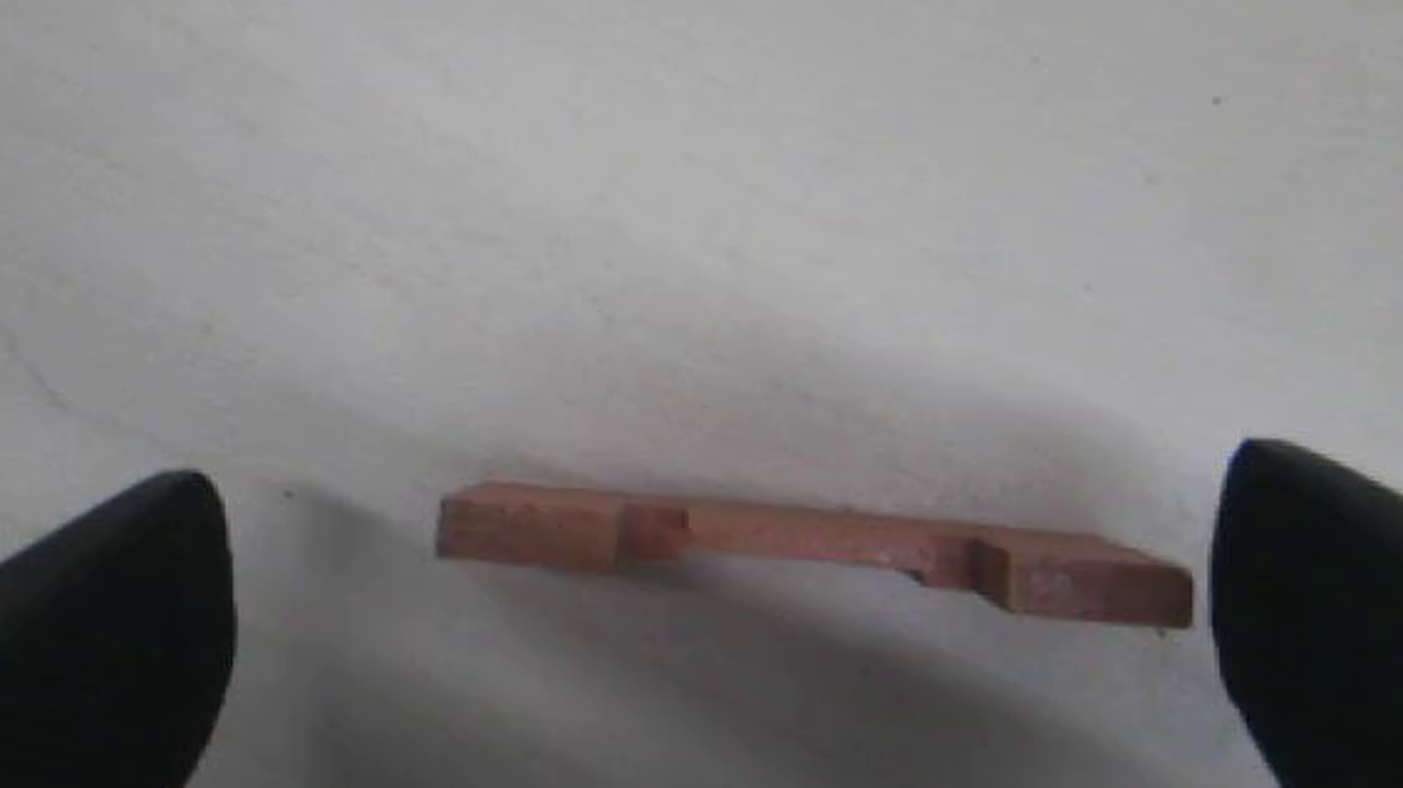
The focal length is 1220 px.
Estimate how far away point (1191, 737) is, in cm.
14.4
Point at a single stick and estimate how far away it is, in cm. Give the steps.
Pixel: (814, 546)
Edges: (440, 514), (1192, 588)
Size in pixels = sqrt((1192 - 440)^2 + (588 - 514)^2) = 756 px
Real size: about 7.5 cm
Depth = focal length * real size / size in pixels = 1220 * 7.5 / 756 = 12.1 cm
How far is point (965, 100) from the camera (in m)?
0.157
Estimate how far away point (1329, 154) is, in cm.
15.6
